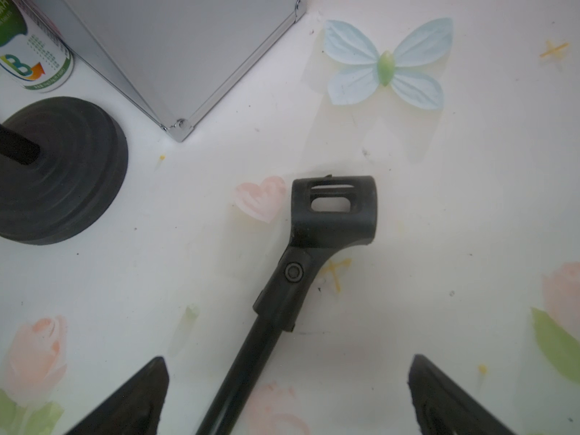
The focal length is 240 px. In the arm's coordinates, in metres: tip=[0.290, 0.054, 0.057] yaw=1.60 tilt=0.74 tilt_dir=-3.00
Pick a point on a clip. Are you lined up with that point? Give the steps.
Clip: pixel (284, 301)
Going straight down, the gripper lands at: (297, 345)
Error right in the picture ~ -0.005 m
Error up in the picture ~ 0.022 m
Picture right, in the arm's axes = (cos(yaw), sin(yaw)) = (cos(1.60), sin(1.60)) = (-0.029, 1.000)
Picture up, in the arm's axes = (-sin(yaw), cos(yaw)) = (-1.000, -0.029)
Move = error right * picture right + error up * picture up = -0.005 * (-0.029, 1.000) + 0.022 * (-1.000, -0.029) = (-0.022, -0.006) m
Target = tip + move = (0.290, 0.054) + (-0.022, -0.006) = (0.268, 0.048) m
Length of the move = sqrt((-0.022)**2 + (-0.006)**2) = 0.023 m
Lined up (within 0.02 m)? 0.023 >= 0.02, so no
